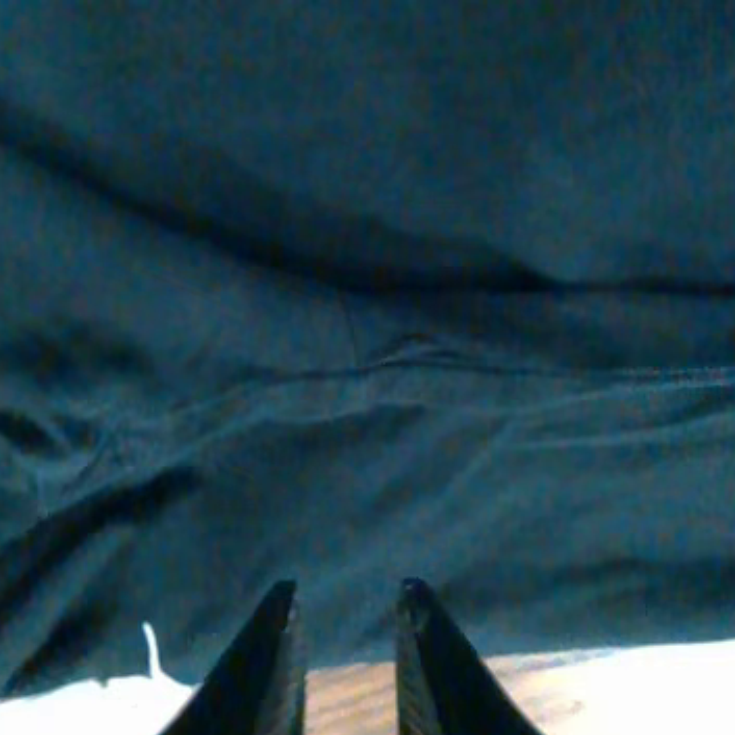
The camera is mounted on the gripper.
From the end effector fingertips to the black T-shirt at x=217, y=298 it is 2.7 in.
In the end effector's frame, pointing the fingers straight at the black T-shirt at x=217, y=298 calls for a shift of 1.1 in left and 1.0 in up.
